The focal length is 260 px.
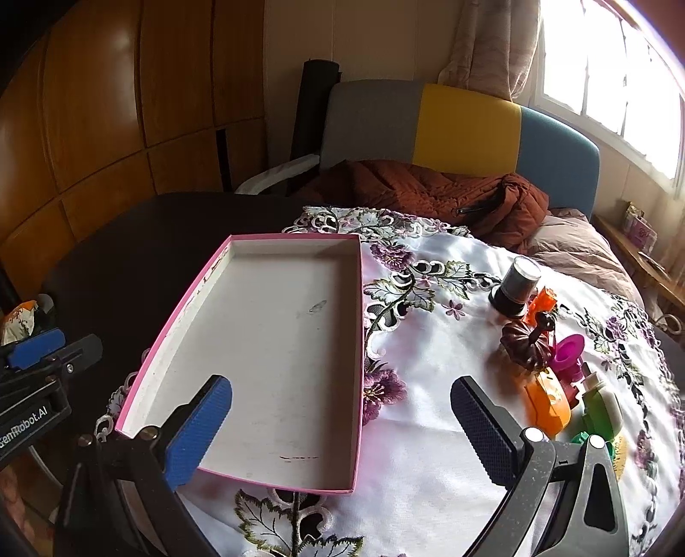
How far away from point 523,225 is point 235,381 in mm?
705

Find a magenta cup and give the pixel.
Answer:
(567,349)

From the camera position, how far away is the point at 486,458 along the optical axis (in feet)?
0.226

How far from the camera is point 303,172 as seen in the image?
99.1cm

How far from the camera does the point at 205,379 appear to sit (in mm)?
210

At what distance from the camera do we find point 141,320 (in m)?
0.269

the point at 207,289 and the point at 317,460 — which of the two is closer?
the point at 317,460

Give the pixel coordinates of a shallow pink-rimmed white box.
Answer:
[355, 300]

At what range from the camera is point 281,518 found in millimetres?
132

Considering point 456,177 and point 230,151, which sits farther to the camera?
point 230,151

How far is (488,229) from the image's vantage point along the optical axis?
583 mm

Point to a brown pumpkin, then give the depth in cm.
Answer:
(525, 343), 21.0 cm

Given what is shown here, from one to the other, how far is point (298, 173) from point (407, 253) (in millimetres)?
700

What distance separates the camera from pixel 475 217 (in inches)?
23.62

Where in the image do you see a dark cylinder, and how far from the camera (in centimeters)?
(516, 287), 27.0 centimeters

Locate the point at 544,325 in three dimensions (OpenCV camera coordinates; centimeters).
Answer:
(19.3, 2.4, 19.4)

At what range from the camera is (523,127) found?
611 mm

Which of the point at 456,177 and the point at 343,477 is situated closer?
the point at 343,477

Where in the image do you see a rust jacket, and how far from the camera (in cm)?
(428, 193), 68.0 cm

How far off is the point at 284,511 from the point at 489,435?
151 mm

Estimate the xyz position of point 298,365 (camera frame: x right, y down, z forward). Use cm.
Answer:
(-3.8, 5.8, 22.8)

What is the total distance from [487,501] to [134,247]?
2.197ft
